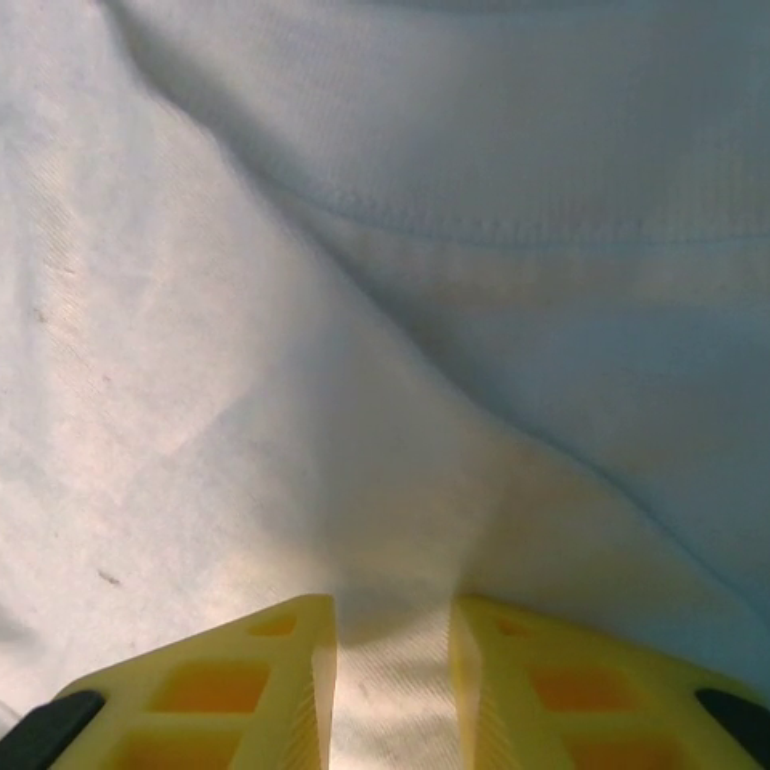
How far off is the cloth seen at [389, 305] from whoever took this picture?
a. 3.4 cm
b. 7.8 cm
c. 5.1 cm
b
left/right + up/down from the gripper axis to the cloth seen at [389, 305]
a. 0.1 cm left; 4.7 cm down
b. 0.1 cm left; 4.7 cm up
b
